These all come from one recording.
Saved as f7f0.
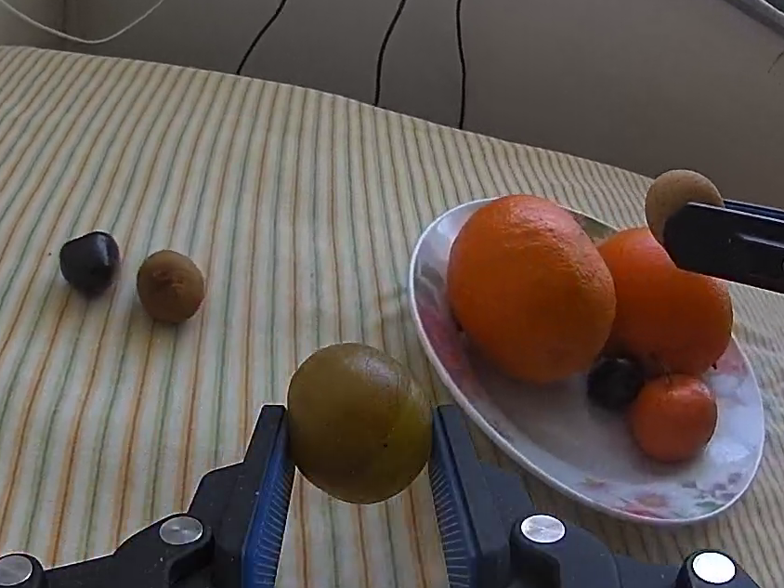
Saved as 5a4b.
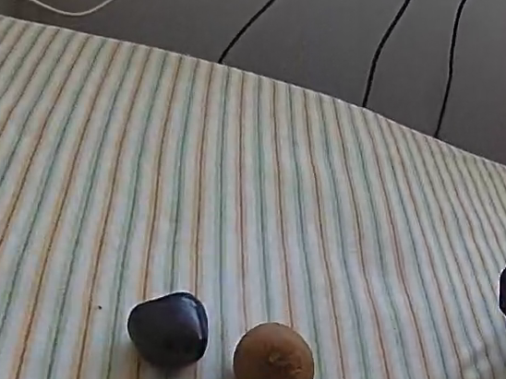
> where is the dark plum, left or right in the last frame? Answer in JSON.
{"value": "left"}
